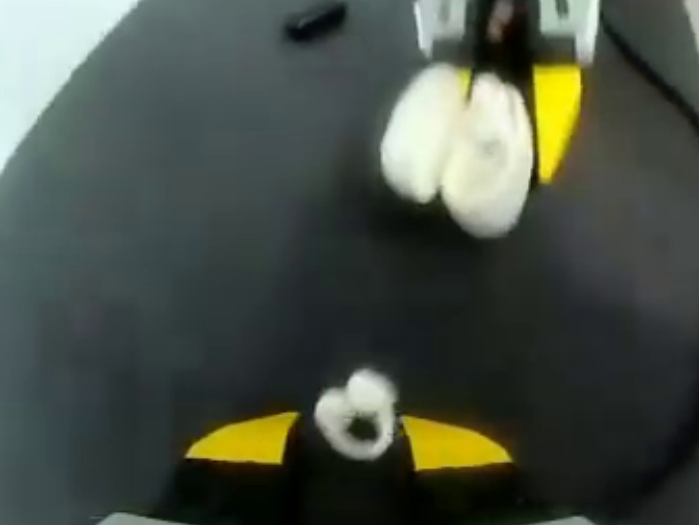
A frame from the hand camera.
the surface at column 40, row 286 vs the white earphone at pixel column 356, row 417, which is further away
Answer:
the surface at column 40, row 286
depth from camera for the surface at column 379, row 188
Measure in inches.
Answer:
7.8in
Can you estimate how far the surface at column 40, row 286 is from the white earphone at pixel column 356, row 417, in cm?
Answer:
25.8cm
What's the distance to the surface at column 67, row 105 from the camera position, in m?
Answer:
0.419m
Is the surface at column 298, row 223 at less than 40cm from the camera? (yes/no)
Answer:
yes
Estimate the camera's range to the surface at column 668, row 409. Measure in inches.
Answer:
4.5in
